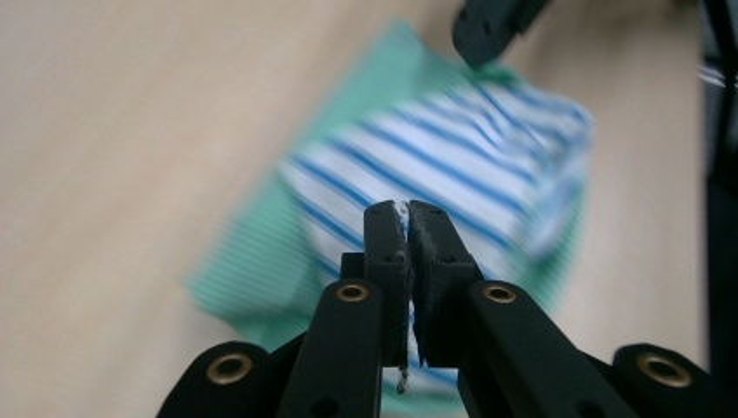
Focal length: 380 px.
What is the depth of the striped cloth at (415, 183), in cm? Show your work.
Actual size: about 14.5 cm
Edges: (287, 182), (583, 185)
Apparent size = sqrt((583 - 287)^2 + (185 - 182)^2) = 296 px
Depth = focal length * actual size / apparent size = 380 * 14.5 / 296 = 18.6 cm
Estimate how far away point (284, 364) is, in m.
0.062
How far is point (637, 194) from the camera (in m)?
0.187
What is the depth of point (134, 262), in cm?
16.6
